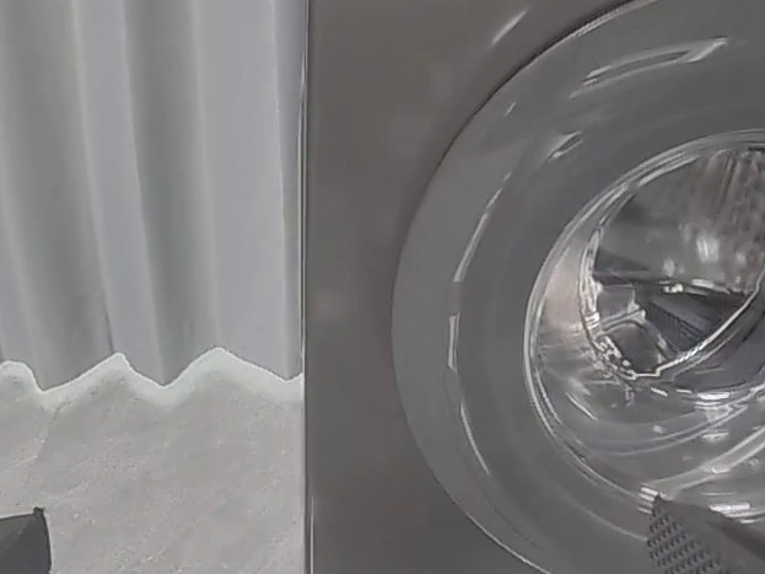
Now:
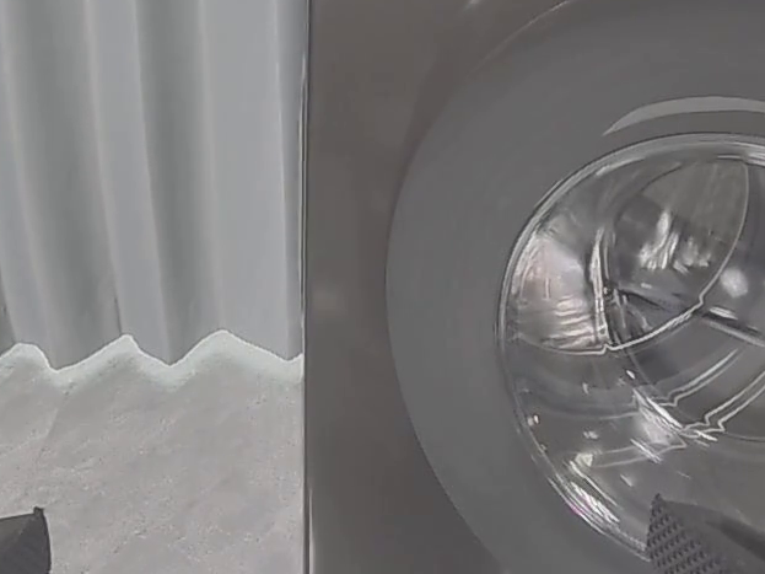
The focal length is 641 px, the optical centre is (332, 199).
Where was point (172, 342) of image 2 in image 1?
[165, 360]
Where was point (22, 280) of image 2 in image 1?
[10, 295]
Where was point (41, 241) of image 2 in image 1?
[28, 255]
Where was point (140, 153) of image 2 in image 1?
[131, 162]
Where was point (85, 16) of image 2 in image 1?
[72, 19]
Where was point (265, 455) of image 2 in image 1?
[264, 480]
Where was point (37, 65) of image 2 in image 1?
[22, 71]
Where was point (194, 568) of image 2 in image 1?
out of view
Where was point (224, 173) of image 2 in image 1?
[219, 184]
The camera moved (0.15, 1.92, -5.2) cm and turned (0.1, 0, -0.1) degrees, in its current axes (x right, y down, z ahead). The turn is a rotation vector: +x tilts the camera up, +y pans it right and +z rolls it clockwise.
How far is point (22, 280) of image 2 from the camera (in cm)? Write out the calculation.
Same point in image 1: (10, 295)
Lens distortion: too large to triangulate
Estimated depth ≈ 106.2 cm
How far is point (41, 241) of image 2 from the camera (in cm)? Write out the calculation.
Same point in image 1: (28, 255)
Lens distortion: too large to triangulate
Estimated depth ≈ 100.9 cm
